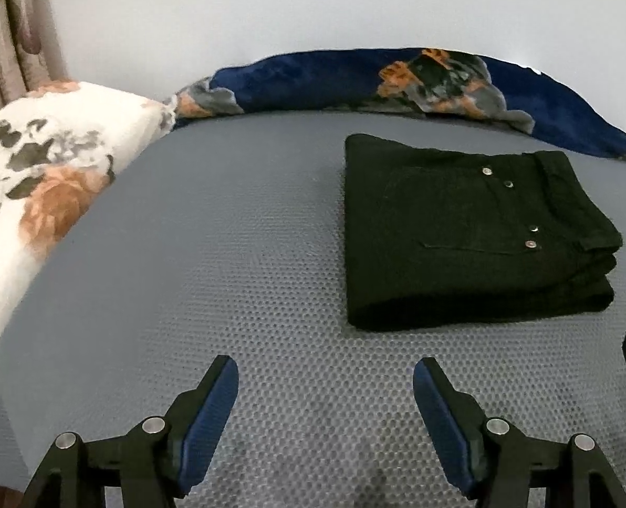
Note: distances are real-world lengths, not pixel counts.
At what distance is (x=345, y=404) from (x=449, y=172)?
24.5cm

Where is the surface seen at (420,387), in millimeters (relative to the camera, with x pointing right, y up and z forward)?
(38, -46, 102)

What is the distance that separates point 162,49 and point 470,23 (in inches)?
25.38

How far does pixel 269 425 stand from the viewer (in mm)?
184

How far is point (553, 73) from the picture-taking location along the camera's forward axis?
44.2 cm

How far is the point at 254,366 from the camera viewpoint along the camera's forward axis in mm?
215

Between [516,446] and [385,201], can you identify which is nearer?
[516,446]

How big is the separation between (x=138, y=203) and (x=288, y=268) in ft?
0.833

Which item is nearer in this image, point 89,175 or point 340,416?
point 340,416

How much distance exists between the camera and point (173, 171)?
43.8 centimetres

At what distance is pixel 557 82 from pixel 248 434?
0.733 m

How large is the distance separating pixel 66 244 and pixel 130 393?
0.271 metres

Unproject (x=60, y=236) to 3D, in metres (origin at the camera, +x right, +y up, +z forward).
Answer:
(-0.359, 0.031, 0.358)

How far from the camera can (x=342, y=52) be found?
19.01 inches

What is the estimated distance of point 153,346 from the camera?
0.758 ft

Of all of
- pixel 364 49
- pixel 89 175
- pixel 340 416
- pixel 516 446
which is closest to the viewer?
pixel 516 446

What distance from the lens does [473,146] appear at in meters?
0.433

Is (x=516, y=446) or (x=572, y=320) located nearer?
(x=516, y=446)

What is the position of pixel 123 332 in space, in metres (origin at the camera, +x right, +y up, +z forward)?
(-0.165, -0.065, 0.242)

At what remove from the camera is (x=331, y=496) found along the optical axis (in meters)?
0.148

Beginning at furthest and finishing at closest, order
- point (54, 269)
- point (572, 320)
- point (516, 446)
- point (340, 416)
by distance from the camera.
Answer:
point (54, 269) → point (572, 320) → point (340, 416) → point (516, 446)

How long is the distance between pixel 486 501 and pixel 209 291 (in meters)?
0.257

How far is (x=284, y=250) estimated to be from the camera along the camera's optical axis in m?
0.296
